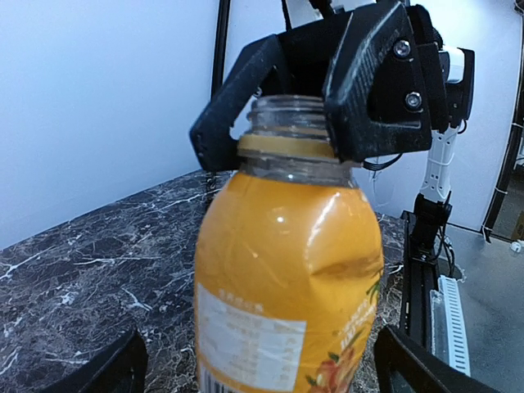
What's the fingertip-to-target distance if the target is the orange bottle? Report lengths in mm. Tell me briefly. It measures 48 millimeters.
